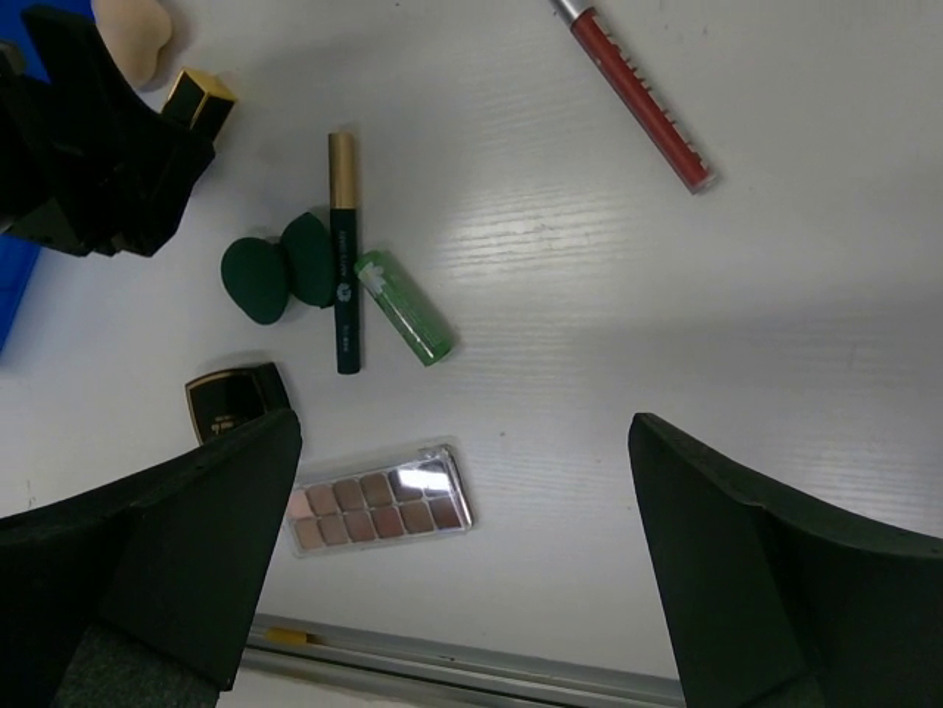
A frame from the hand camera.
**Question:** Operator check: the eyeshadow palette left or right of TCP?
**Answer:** left

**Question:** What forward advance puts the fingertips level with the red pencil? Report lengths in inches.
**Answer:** 7.3 in

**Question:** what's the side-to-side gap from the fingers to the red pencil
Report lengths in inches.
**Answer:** right by 1.9 in

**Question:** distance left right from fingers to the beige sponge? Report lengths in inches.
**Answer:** left by 7.5 in

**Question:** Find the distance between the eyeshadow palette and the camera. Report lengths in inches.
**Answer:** 13.3 in

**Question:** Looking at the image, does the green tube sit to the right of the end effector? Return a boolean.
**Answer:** false

